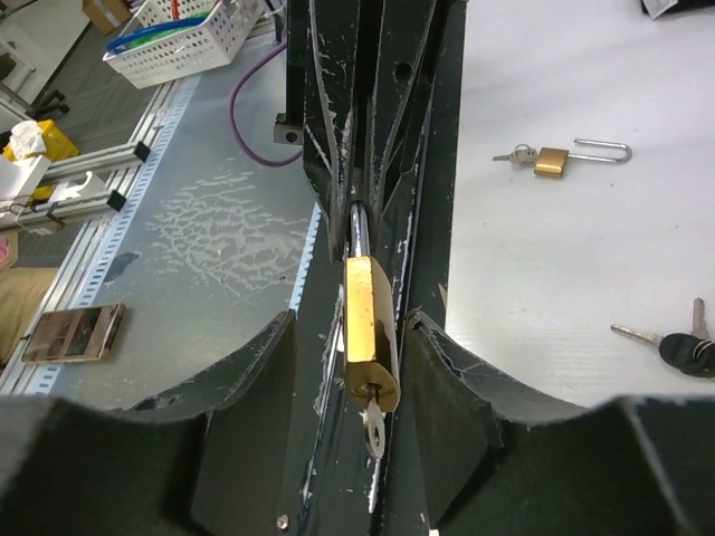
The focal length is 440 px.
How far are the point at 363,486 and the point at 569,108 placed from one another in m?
0.429

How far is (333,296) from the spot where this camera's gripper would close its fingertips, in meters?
0.311

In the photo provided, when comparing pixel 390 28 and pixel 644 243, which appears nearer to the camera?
pixel 390 28

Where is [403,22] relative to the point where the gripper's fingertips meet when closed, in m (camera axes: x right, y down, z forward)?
(0.020, -0.115, 0.024)

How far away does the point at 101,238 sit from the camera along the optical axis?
2.273 ft

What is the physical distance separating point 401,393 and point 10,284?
0.697 metres

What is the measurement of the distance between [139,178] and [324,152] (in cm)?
65.3

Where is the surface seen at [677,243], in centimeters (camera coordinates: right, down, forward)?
(26.3, -2.1, 35.5)

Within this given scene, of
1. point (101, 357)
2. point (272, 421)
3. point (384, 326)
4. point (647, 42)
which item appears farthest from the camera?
point (101, 357)

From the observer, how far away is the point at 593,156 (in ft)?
1.391

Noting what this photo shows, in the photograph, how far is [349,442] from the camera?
379mm

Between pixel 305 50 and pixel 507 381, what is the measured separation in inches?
6.96

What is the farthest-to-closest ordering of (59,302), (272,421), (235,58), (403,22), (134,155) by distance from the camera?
(235,58) → (134,155) → (59,302) → (403,22) → (272,421)

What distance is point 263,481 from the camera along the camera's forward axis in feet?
0.284

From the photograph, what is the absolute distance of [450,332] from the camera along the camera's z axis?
1.297ft

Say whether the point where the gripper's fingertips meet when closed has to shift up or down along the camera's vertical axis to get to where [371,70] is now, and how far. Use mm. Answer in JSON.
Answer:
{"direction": "up", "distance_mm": 107}

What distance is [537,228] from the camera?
16.19 inches

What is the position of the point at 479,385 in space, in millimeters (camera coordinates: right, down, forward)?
(24, 22, 84)

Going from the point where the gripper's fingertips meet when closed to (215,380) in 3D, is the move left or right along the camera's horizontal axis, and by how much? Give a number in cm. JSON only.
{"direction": "left", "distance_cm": 2.6}

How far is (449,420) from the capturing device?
7.7 cm

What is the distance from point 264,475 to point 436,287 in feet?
1.167

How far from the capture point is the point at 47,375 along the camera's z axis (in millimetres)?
576

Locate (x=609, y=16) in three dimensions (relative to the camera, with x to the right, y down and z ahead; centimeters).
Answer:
(29.6, -29.8, 50.7)

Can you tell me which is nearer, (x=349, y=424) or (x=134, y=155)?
(x=349, y=424)

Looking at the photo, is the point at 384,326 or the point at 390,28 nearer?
the point at 384,326

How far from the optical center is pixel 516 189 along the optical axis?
441mm

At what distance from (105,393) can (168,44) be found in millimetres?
617
